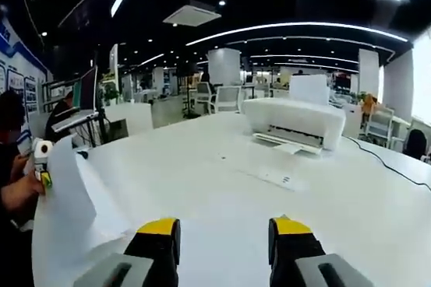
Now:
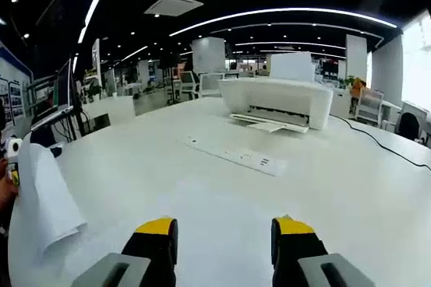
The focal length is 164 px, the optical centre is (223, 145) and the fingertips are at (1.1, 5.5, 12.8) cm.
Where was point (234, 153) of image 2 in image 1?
[256, 171]
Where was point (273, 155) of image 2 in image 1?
[292, 174]
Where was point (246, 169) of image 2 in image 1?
[267, 186]
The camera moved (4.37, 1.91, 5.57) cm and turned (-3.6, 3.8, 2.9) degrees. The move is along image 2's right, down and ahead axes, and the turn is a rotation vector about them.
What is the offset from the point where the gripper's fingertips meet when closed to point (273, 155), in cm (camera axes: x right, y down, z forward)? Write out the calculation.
In image 1: (292, 174)
Lens distortion: small
With the camera's turn undone = (292, 174) rotated by (3.6, -3.8, -2.9) degrees = (280, 160)
Disparity in x = 280 - 273 = 7 px, too small to triangulate
Depth: about 35.7 cm
Right of the camera: about 11.1 cm
Down from the camera: about 2.2 cm
Offset = (right, down, depth) - fingertips = (11.1, 2.2, 35.7) - (1.1, 5.5, 12.8) = (10.0, -3.3, 22.9) cm
Between the fingers? no
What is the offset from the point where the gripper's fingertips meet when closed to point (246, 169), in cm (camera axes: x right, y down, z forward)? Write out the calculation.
In image 1: (267, 186)
Lens distortion: too large to triangulate
Depth: about 31.5 cm
Right of the camera = (x - centre x) * depth / focal length = (246 - 223) * 31.5 / 164 = 4.4 cm
Down from the camera = (y - centre y) * depth / focal length = (169 - 145) * 31.5 / 164 = 4.6 cm
Offset = (right, down, depth) - fingertips = (4.4, 4.6, 31.5) - (1.1, 5.5, 12.8) = (3.3, -0.9, 18.7) cm
Between the fingers? no
